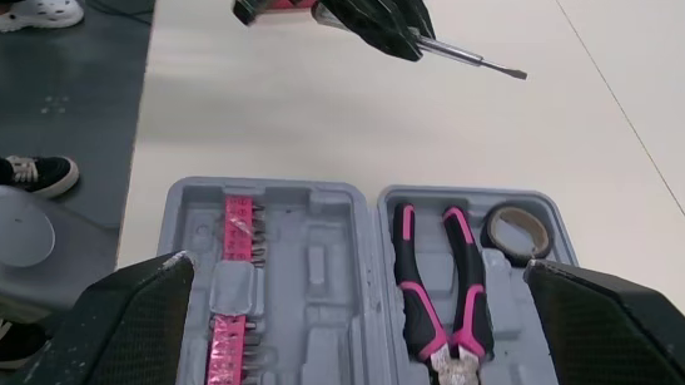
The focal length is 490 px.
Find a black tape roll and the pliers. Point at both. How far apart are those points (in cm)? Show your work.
Black tape roll: pixel (510, 213), depth ≈ 31.4 cm
Pliers: pixel (455, 358), depth ≈ 26.0 cm
Difference in the image plane ≈ 9.4 cm
Depth difference = 31.4 − 26.0 = 5.4 cm
Total distance = √(difference in the image plane² + depth difference²) = √(9.4² + 5.4²) = 10.8 cm
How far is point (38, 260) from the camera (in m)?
0.36
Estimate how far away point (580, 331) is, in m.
0.08
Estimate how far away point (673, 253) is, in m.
0.33
